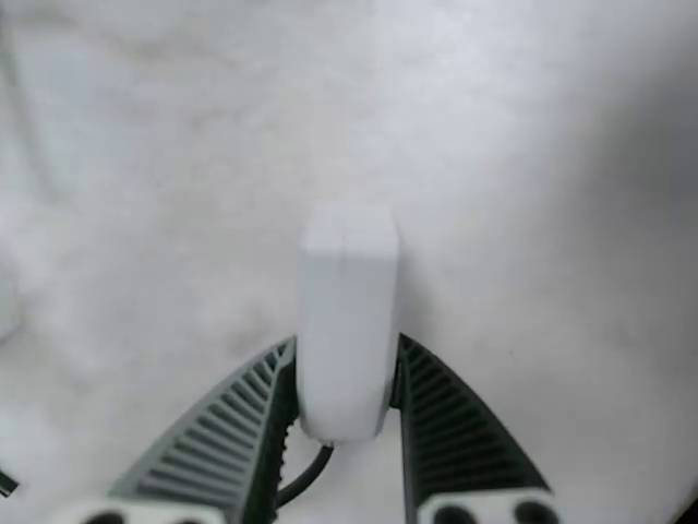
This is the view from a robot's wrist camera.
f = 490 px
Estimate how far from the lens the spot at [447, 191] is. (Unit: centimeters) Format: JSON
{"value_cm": 13}

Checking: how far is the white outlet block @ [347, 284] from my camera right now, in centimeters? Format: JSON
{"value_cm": 10}

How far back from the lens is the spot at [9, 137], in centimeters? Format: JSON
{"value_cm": 13}

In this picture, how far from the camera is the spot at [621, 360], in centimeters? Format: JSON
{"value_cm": 14}

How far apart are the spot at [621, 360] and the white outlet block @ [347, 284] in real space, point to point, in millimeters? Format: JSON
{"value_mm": 91}

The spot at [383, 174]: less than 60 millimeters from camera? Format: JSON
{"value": false}

